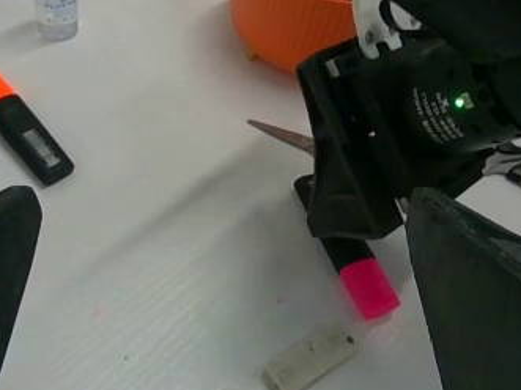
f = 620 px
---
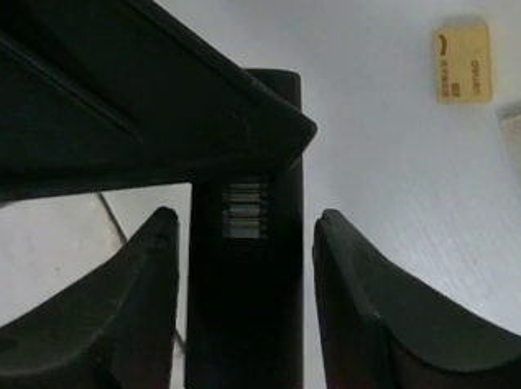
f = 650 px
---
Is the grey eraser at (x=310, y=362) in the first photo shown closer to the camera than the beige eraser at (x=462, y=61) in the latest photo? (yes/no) no
